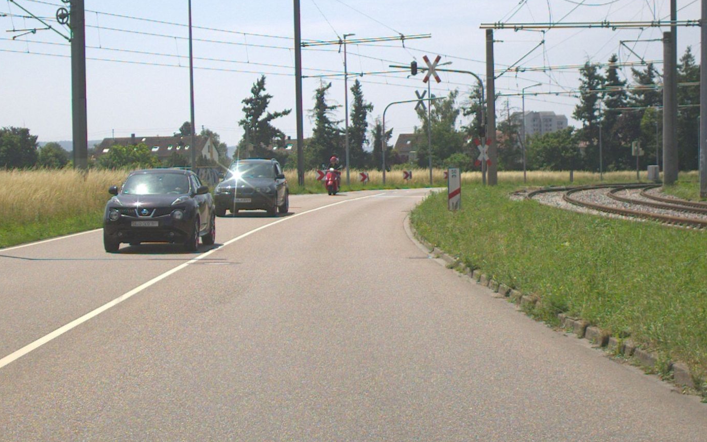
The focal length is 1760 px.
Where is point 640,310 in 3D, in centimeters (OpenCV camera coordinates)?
(271, 84, 1673)

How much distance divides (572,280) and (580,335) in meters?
3.45

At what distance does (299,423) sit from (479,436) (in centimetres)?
120

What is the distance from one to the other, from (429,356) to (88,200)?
3436cm

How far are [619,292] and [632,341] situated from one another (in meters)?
2.29

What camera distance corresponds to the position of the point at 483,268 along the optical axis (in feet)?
84.9

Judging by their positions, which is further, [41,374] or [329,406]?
[41,374]

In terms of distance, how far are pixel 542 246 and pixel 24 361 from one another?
12690mm

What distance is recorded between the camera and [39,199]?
43.5m

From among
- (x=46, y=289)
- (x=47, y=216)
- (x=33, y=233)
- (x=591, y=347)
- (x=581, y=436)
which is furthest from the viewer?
(x=47, y=216)

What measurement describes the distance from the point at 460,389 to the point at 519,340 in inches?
154

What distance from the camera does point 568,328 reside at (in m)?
17.9

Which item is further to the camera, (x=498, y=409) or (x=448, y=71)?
(x=448, y=71)

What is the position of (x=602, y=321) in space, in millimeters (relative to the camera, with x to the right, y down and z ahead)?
(2368, 953, 16854)

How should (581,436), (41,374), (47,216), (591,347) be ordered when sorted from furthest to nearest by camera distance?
(47,216)
(591,347)
(41,374)
(581,436)

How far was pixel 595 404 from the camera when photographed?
1233cm

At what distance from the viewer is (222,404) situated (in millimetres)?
11967

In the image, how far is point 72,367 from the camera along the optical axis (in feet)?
46.9

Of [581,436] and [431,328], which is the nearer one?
[581,436]

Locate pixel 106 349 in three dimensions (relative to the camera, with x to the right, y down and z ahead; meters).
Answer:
(-2.21, 1.14, 15.80)

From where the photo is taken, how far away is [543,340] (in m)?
16.8

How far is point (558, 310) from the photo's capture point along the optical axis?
18804 millimetres

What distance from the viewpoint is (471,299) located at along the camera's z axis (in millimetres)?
22002
